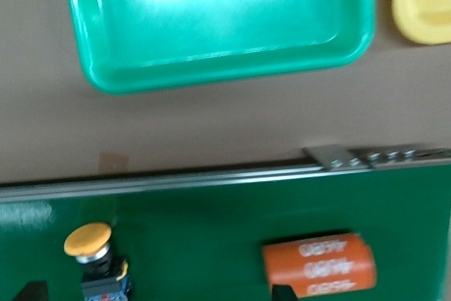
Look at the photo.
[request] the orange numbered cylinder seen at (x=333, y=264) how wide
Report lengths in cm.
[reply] About 4.5 centimeters.
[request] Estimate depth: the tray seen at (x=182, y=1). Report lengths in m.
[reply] Around 0.337 meters.
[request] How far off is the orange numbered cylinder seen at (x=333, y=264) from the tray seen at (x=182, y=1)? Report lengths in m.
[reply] It's about 0.258 meters.
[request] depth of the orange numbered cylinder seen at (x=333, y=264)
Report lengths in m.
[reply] The camera is 0.307 meters from the orange numbered cylinder seen at (x=333, y=264).
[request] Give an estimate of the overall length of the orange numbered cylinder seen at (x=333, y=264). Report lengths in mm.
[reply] Approximately 86 millimeters.
